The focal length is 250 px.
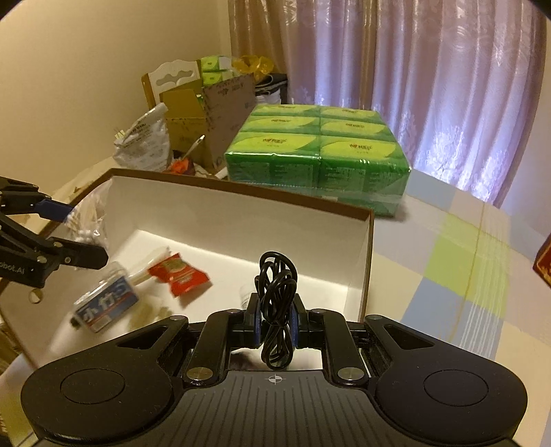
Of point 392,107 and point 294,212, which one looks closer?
point 294,212

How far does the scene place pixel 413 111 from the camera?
1.072 metres

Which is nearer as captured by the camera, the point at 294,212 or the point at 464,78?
the point at 294,212

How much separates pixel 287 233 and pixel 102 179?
26.4 centimetres

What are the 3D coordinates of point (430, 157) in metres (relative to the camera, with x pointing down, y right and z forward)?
(-0.447, 0.860, 1.190)

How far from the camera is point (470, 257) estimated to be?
0.315 metres

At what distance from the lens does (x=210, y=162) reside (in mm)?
1074

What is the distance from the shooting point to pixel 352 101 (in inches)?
47.23

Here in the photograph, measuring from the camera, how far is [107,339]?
0.244 m

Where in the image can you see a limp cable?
(277, 299)

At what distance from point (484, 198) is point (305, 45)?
4.313 feet

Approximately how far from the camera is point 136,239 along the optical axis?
14.31 inches

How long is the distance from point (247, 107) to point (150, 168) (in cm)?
56.2

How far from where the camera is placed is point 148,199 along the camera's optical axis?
0.313m

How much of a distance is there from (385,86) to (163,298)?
53.44 inches

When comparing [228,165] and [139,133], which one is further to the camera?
[139,133]

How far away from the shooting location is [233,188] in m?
0.255

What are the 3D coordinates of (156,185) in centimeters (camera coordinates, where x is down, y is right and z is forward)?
(-6.5, -14.6, 29.1)
